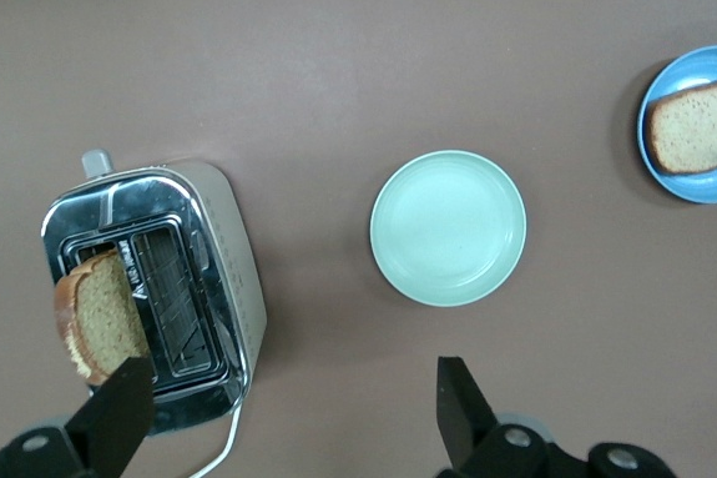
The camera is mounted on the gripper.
Is the gripper's horizontal pixel coordinate smaller or larger than the toaster seen at (168, 216)'s, when x is measured from the left edge of the camera image?
A. larger B. smaller

A

Which direction in the camera image, left or right, would you advise sending the gripper so it ends up farther from the toaster seen at (168, 216)?
A. right B. left

A

